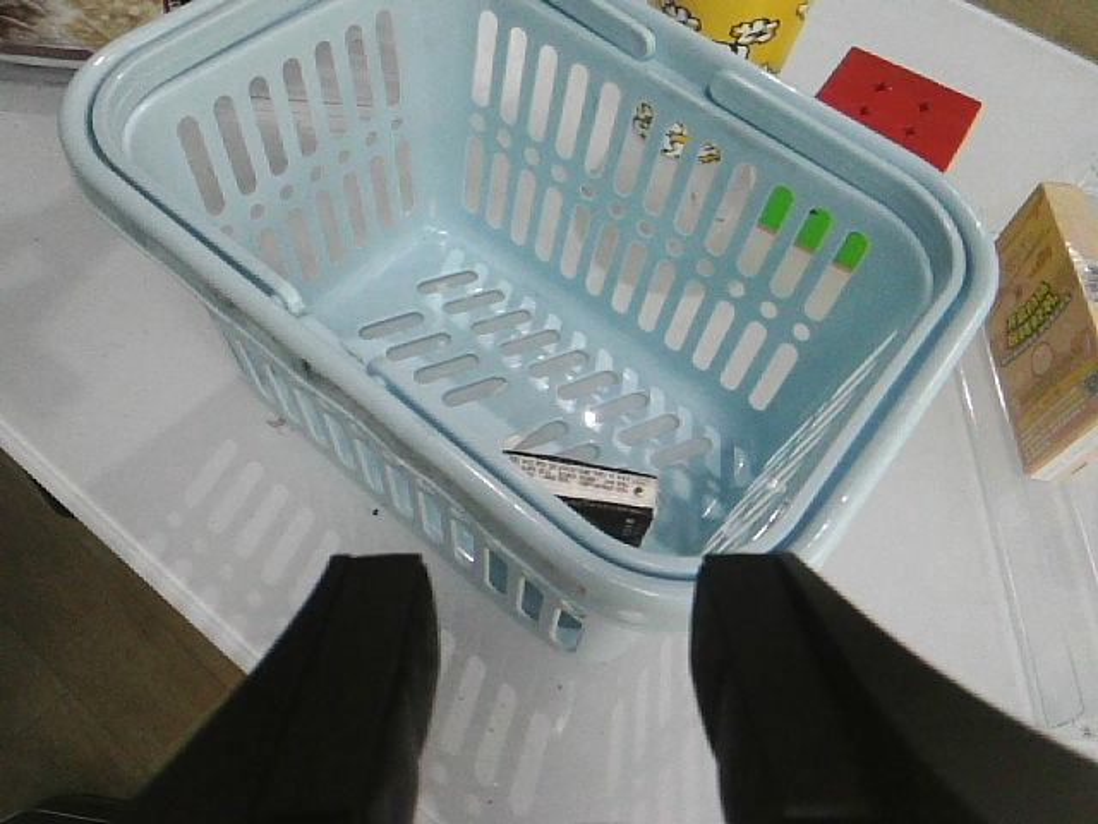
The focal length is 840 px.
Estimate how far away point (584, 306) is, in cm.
50.1
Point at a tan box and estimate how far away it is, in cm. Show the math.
Position in the image: (1042, 325)
Edges: (1043, 184), (1043, 478)
Size in pixels = 478 - 184 = 294 px
True size ≈ 17.0 cm
Depth = focal length · true size / size in pixels = 840 · 17.0 / 294 = 48.6 cm
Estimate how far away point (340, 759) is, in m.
0.07
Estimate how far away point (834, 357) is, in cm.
39.4
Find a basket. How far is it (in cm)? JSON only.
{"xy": [474, 230], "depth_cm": 52.4}
